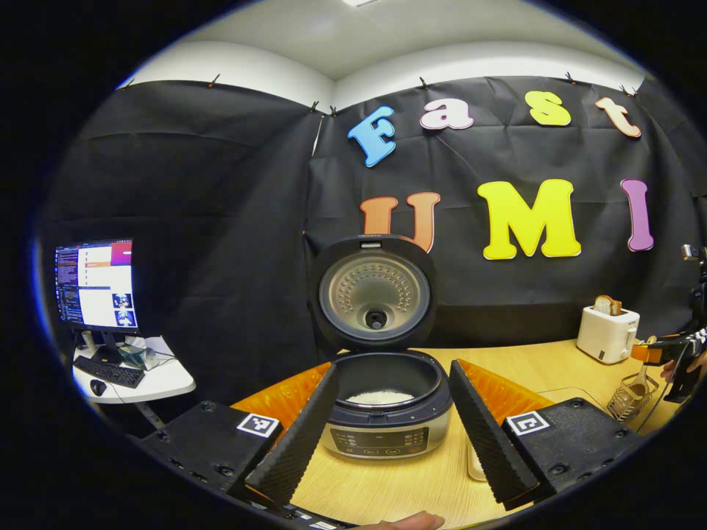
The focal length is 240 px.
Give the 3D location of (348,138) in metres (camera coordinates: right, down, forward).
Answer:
(-0.054, -0.699, 0.988)

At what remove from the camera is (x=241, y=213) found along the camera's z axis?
85.0cm

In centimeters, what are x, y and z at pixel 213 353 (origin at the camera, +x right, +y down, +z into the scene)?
(-57.0, 38.0, 73.9)

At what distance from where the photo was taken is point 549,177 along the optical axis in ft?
1.671

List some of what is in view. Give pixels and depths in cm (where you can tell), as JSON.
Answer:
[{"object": "monitor", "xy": [96, 285]}, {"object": "rice cooker", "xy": [385, 422], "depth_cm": 20.3}, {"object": "holder", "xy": [628, 397]}]

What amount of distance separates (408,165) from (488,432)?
3.150 feet

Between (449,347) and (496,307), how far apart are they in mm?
241

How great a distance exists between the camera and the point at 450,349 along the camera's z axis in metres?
0.714

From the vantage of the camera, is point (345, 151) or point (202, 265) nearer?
point (202, 265)

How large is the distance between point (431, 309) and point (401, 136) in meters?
0.861

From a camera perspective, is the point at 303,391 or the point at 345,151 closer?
the point at 303,391

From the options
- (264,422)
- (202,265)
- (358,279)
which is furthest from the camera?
(202,265)

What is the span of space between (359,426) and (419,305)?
0.253m

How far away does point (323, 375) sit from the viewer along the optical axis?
0.134 metres

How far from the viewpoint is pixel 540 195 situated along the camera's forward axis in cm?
53.7

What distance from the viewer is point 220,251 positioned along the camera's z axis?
79.6 centimetres

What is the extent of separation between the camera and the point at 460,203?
723 mm

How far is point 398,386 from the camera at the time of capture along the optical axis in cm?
39.3
